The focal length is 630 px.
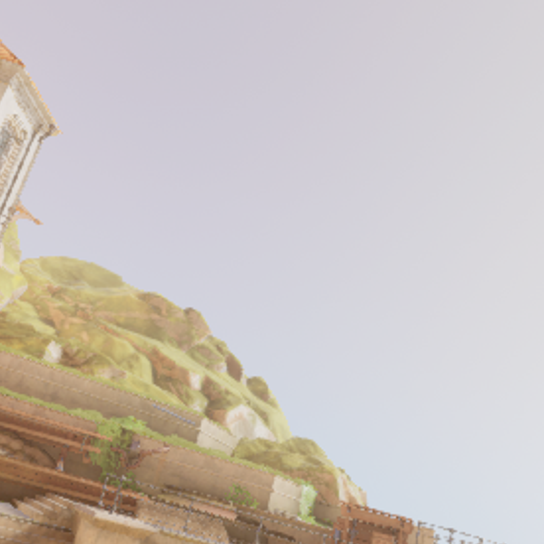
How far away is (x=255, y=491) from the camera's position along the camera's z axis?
24.0 metres

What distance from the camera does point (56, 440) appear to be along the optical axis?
21.7 metres

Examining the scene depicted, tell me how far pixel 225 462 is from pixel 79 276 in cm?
2145

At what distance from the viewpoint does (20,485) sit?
62.3 ft

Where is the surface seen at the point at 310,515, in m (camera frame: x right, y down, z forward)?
(1.45, 10.14, 27.10)

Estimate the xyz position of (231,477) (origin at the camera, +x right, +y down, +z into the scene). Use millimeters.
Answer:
(-1629, 7639, 23775)

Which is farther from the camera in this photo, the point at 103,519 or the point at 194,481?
the point at 194,481

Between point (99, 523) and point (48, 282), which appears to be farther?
point (48, 282)

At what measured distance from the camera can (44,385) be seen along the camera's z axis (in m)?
23.5

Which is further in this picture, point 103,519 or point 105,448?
point 105,448

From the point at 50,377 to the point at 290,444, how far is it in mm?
14472

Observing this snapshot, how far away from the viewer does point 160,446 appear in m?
23.3

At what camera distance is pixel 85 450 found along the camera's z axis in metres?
22.3

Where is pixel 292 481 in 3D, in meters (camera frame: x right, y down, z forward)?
(0.68, 8.34, 25.71)

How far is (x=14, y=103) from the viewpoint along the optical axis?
2109 centimetres

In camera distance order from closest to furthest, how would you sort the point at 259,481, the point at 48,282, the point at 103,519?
1. the point at 103,519
2. the point at 259,481
3. the point at 48,282

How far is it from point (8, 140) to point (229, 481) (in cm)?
1498

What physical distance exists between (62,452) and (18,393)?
2985mm

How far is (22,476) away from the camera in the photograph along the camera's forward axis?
19.1m

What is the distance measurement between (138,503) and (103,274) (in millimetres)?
24837

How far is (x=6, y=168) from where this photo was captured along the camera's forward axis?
21.7 metres

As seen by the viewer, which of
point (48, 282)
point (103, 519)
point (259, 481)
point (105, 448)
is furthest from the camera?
point (48, 282)

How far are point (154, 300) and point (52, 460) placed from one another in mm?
17642
